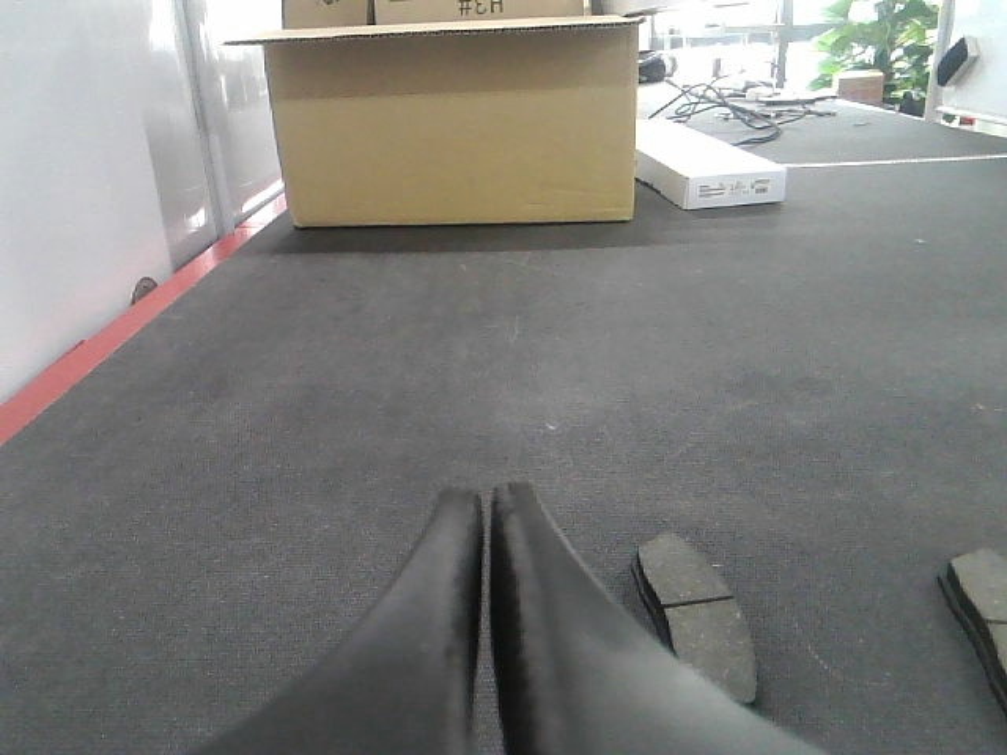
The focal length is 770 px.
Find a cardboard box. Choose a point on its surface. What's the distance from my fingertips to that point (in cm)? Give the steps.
Where the fingertips would meet: pixel (489, 538), depth ≈ 12.0 cm
Cardboard box: pixel (452, 121), depth ≈ 98.3 cm
Ahead = object depth − fingertip depth = 98.3 − 12.0 = 86.3 cm
Right of the fingertips ≈ -4.5 cm
Down from the fingertips ≈ -31.3 cm
Distance = √(ahead² + right² + down²) = √(86.3² + (-4.5)² + (-31.3)²) = 91.9 cm
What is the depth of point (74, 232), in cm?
78.9
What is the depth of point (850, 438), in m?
0.485
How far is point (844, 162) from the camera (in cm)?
134.4
